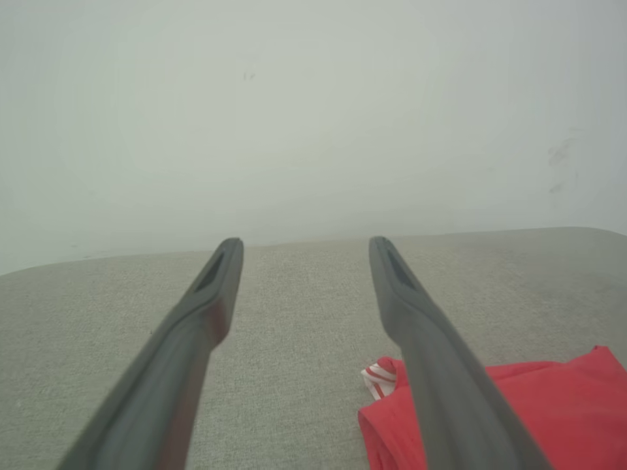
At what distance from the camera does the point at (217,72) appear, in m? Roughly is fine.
Estimated at 0.56 metres.
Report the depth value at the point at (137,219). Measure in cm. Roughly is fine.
Close to 65 centimetres.
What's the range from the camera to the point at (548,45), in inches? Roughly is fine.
Roughly 25 inches from the viewpoint.
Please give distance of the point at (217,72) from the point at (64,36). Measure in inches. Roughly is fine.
That's roughly 10 inches.
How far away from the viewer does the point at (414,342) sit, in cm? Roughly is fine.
Looks like 7 centimetres.
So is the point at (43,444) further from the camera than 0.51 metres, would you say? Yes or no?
no
